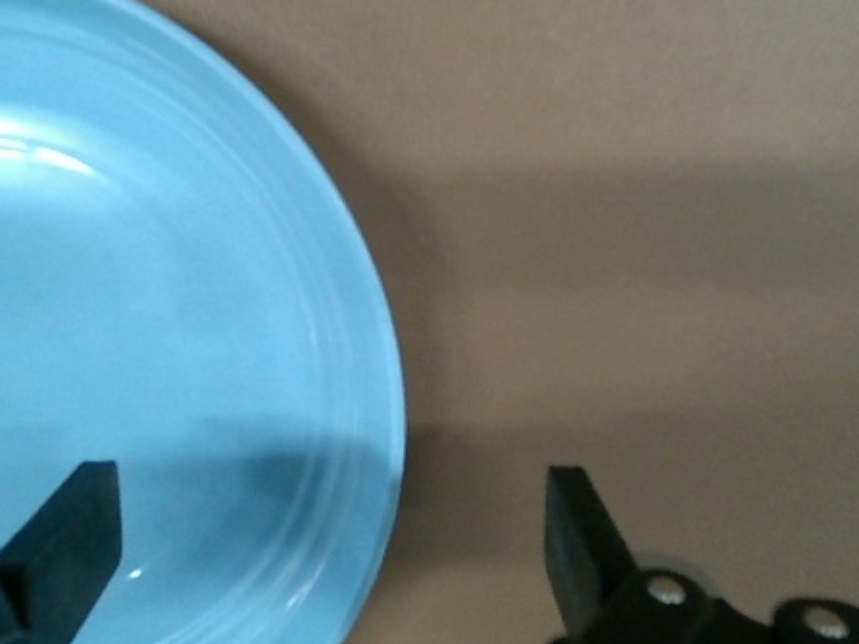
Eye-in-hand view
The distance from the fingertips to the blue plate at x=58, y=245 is 8 cm.
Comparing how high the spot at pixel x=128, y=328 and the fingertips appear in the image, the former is higher.
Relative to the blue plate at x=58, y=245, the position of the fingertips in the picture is lower.
